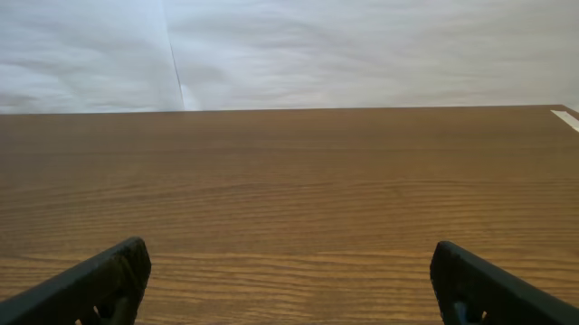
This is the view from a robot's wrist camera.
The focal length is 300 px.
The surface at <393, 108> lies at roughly 24.4 inches from the camera.
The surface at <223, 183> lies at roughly 16.5 inches from the camera.
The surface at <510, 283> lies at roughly 2.7 inches from the camera.
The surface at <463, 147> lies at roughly 19.2 inches from the camera.
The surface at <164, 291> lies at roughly 10.9 inches from the camera.
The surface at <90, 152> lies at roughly 19.8 inches from the camera.
